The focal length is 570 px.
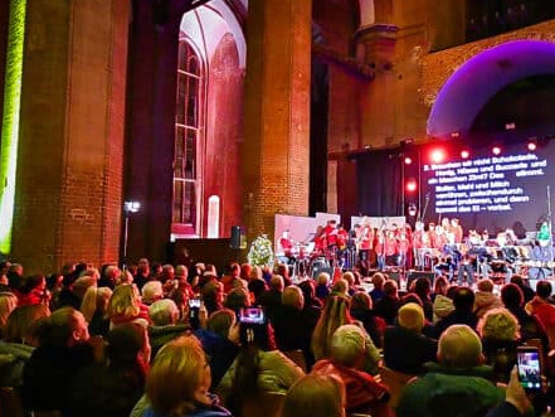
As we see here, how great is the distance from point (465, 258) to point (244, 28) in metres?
14.2

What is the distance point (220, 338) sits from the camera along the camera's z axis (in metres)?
3.50

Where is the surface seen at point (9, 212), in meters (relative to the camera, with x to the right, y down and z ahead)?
(-5.07, 0.07, 11.36)

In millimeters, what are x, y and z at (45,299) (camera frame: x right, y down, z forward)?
(-2560, 1011, 6601)

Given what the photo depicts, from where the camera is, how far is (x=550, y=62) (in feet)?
51.5

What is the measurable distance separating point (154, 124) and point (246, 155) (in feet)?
16.3

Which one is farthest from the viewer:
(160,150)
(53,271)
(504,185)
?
(160,150)

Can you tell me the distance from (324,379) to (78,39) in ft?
34.8

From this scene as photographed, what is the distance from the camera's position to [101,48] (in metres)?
11.2

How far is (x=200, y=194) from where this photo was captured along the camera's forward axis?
72.6 ft

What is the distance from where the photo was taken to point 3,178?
11.8 meters

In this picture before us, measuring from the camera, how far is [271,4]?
1514 centimetres

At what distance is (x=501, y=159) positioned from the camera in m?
15.1

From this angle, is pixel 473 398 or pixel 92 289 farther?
pixel 92 289

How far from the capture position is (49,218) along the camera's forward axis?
10617 millimetres

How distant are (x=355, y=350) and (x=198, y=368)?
3.64 feet

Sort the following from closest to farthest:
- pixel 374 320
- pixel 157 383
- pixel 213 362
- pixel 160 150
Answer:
pixel 157 383 → pixel 213 362 → pixel 374 320 → pixel 160 150

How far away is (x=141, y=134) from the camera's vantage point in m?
18.4

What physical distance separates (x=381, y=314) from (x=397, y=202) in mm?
12747

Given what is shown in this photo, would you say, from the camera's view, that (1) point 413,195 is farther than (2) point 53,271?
Yes

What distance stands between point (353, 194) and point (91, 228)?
10.1 m

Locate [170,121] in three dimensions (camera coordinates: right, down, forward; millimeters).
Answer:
(-3510, -2887, 19282)
